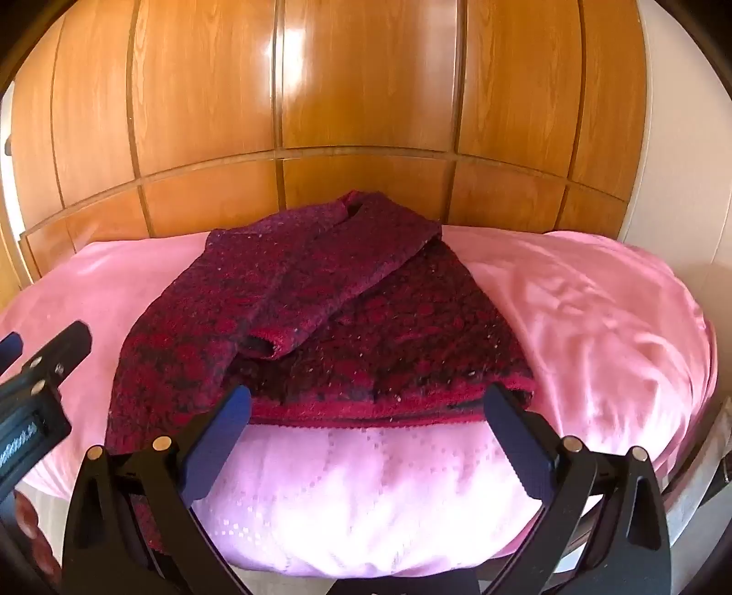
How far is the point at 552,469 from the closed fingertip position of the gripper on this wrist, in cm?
8.9

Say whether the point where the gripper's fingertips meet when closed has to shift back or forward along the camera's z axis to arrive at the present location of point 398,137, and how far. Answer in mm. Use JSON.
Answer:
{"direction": "forward", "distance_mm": 334}

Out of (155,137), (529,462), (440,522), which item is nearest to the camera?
(529,462)

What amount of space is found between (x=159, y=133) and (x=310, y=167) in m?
0.344

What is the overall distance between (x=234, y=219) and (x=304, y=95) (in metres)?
0.303

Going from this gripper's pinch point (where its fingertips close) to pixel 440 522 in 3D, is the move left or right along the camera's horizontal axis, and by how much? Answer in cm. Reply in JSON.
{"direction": "right", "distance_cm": 5.2}

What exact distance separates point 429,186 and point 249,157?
0.369m

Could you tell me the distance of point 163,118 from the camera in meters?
0.355

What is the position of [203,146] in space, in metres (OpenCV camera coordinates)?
(-0.319, -0.316, 0.423)

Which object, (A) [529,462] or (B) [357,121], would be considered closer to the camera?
(A) [529,462]

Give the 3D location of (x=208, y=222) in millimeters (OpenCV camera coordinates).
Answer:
(-352, -190, 543)

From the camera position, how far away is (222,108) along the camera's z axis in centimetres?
37.6

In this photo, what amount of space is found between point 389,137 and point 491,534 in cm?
58.3

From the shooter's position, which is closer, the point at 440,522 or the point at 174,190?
the point at 440,522

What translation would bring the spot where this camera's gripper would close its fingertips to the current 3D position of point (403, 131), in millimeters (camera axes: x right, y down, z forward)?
(70, -366, 325)

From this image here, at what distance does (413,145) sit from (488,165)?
0.173 meters

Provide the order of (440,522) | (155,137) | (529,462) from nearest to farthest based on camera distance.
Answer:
(529,462) < (440,522) < (155,137)

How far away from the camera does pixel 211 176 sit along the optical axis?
1.549 feet

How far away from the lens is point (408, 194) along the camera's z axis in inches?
21.82

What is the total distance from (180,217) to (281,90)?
358 millimetres

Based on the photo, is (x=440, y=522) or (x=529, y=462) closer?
(x=529, y=462)

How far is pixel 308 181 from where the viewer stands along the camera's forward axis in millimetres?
513

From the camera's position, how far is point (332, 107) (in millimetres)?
411

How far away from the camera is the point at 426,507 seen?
0.528 ft

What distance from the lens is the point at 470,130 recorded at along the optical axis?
0.453 meters

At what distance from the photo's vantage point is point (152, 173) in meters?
0.433

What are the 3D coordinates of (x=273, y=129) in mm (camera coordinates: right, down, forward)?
(-170, -327, 427)
